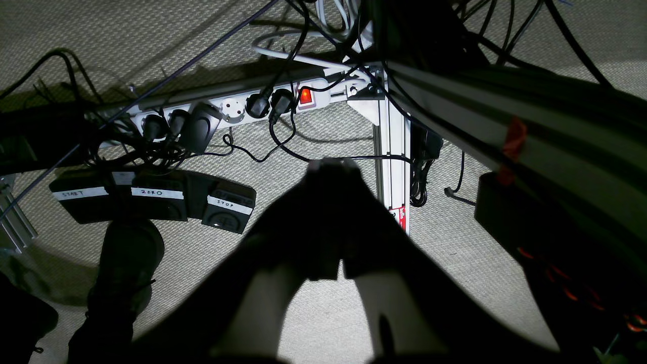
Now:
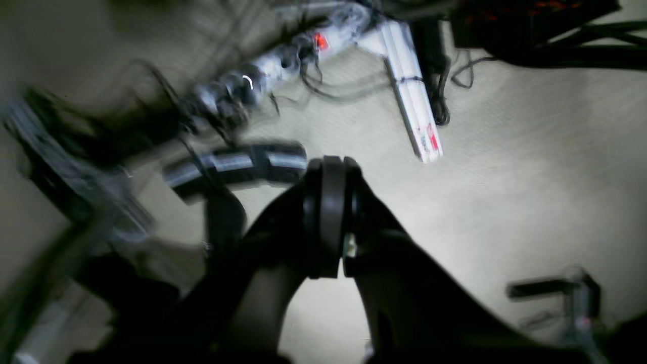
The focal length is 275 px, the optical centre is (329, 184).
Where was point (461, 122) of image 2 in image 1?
[436, 204]
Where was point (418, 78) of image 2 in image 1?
[406, 157]
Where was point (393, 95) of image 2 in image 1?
[373, 168]
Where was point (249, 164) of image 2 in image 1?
[180, 195]
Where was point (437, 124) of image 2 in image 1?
[412, 205]
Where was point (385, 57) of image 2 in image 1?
[376, 126]
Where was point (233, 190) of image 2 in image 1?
[153, 220]
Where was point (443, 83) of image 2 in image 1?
[430, 167]
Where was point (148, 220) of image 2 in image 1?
[29, 232]
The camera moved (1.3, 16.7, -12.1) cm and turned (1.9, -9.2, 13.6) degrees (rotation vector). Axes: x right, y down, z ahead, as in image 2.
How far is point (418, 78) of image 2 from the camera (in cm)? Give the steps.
Match in image 1: (406, 157)
Lens distortion: small
Corrected for the turn = (406, 157) rotated by (-1.9, 9.2, -13.6) degrees = (447, 141)
Shift in y = 141 − 78 = 63 px
Pixels from centre = 141 − 184 = -43 px
Depth = (focal length × move down − pixels from centre × move ahead) / shift = (275 × 16.7 − (-43) × (-12.1)) / 63 = (4592.5 − 520.3) / 63 = 4072.2 / 63 = 64.6 cm
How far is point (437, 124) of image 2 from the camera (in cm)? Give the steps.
Match in image 1: (412, 205)
Lens distortion: small
Corrected for the turn = (412, 205) rotated by (-1.9, 9.2, -13.6) degrees = (467, 189)
Shift in y = 189 − 124 = 65 px
Pixels from centre = 189 − 184 = 5 px
Depth = (focal length × move down − pixels from centre × move ahead) / shift = (275 × 16.7 − 5 × (-12.1)) / 65 = (4592.5 − (-60.5)) / 65 = 4653 / 65 = 71.6 cm
